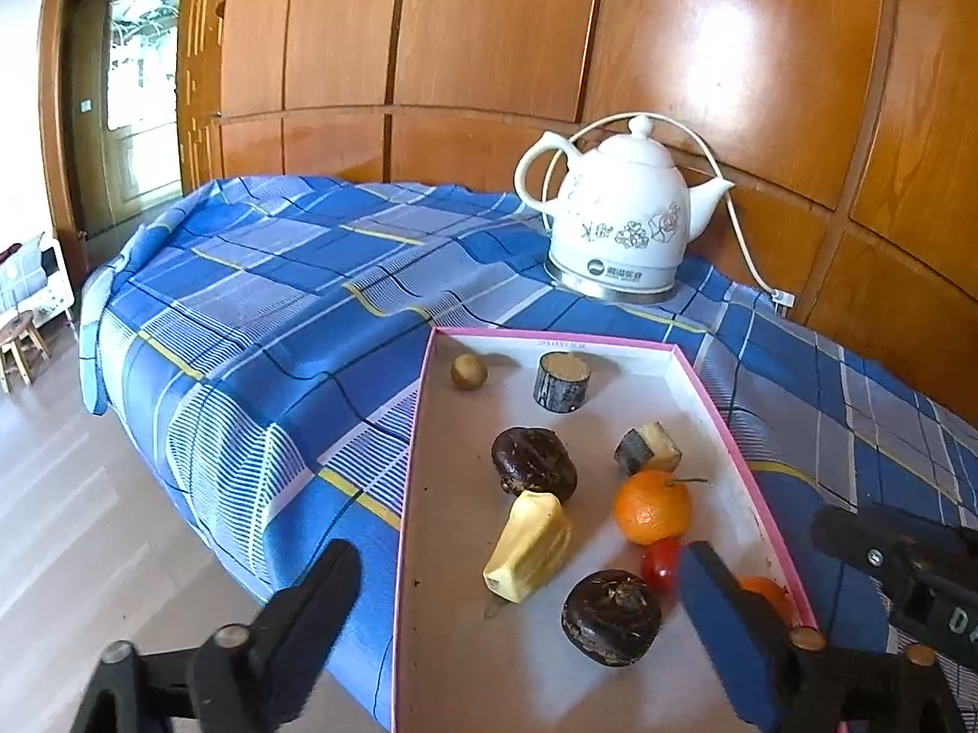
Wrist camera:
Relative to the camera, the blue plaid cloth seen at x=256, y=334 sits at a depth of 33.2 centimeters.
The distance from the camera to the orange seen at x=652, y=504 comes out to 20.8 centimeters.
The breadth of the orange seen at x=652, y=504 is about 4.0 centimeters.
